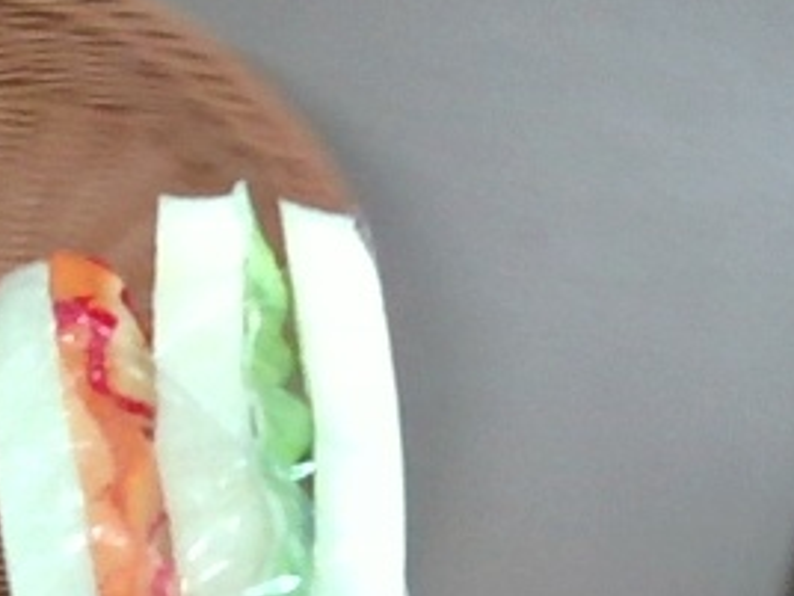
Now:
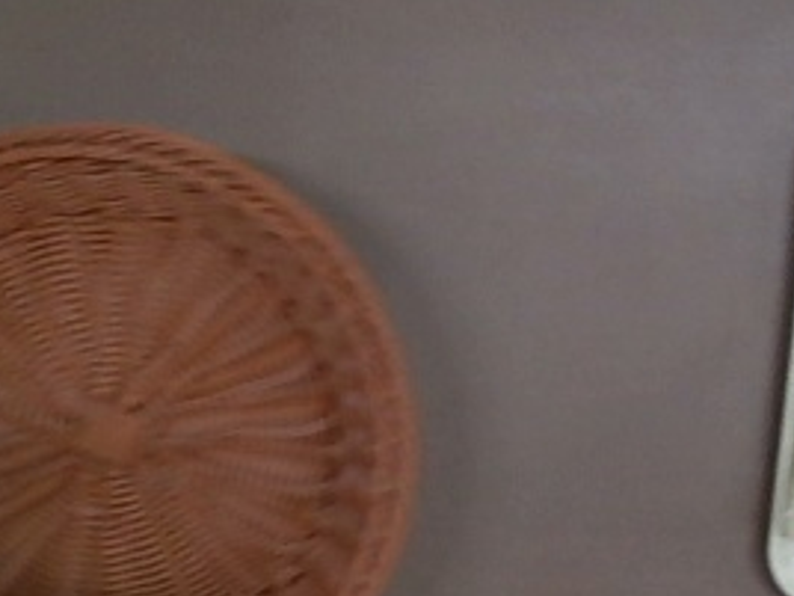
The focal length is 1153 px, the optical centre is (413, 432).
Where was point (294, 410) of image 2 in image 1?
hidden
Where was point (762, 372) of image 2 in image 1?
out of view
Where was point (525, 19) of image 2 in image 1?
out of view
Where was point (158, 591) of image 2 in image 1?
hidden
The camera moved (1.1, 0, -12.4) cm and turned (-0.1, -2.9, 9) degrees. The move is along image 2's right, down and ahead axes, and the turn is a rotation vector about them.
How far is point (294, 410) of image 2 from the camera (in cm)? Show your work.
Same point in image 1: hidden, so can't triangulate
Estimated depth ≈ 57.4 cm
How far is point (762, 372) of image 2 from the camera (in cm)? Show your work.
Same point in image 1: out of view, so can't triangulate
Estimated depth ≈ 59.6 cm
